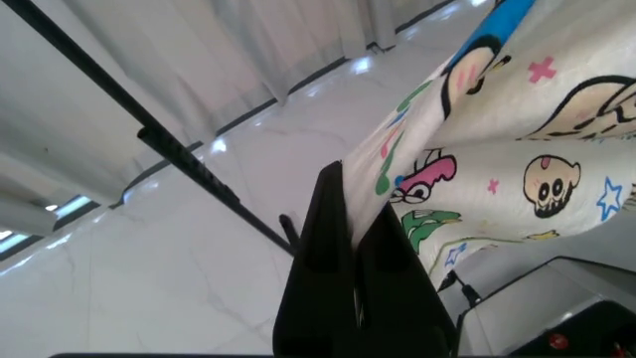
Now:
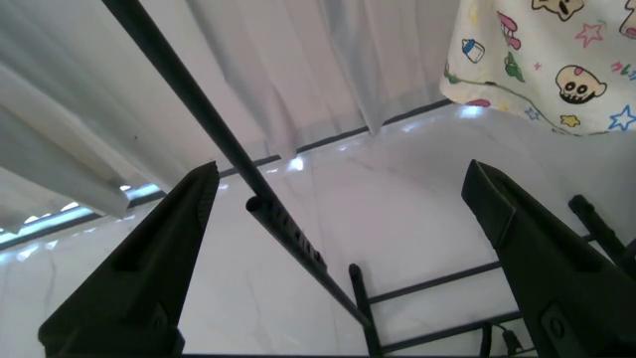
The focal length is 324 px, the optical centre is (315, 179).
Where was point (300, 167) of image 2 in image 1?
[223, 148]
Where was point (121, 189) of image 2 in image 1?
[48, 209]
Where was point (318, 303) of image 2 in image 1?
[260, 257]
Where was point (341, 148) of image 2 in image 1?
[257, 123]
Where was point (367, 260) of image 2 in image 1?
[294, 210]
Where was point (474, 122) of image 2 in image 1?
[364, 75]
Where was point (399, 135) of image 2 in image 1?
[306, 100]
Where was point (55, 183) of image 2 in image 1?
out of view
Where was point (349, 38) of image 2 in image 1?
[235, 17]
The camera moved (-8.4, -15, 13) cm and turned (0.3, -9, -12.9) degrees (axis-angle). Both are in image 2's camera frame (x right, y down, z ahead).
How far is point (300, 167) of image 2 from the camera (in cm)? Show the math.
Same point in image 1: (223, 148)
Lens distortion: small
With the camera's turn undone = (223, 148) rotated by (-0.3, 9, 12.9) degrees = (284, 137)
Parallax in y = 137 - 167 = -30 px
Pixels from centre = 137 - 179 = -42 px
Depth = (focal length * move down - pixels from centre * move ahead) / parallax = (324 * (-15) - (-42) * 13) / (-30) = (-4860 - (-546)) / (-30) = -4314 / (-30) = 143.8 cm
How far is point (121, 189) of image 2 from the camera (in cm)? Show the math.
Same point in image 1: (48, 209)
Lens distortion: small
With the camera's turn undone = (48, 209) rotated by (-0.3, 9, 12.9) degrees = (124, 159)
Parallax in y = 159 - 189 = -30 px
Pixels from centre = 159 - 179 = -20 px
Depth = (focal length * move down - pixels from centre * move ahead) / parallax = (324 * (-15) - (-20) * 13) / (-30) = (-4860 - (-260)) / (-30) = -4600 / (-30) = 153.3 cm
